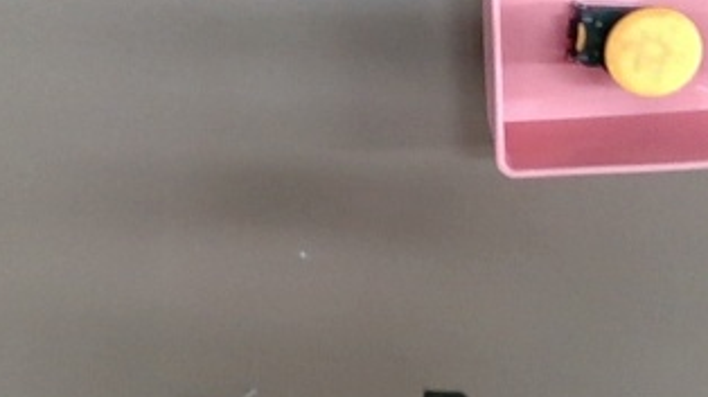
**Question:** If this photo were rotated 180 degrees, would the yellow button at (655, 46) end up left of centre?
**Answer:** yes

**Question:** Which vertical edge of the frame is the closest one to the yellow button at (655, 46), right or left?
**Answer:** right

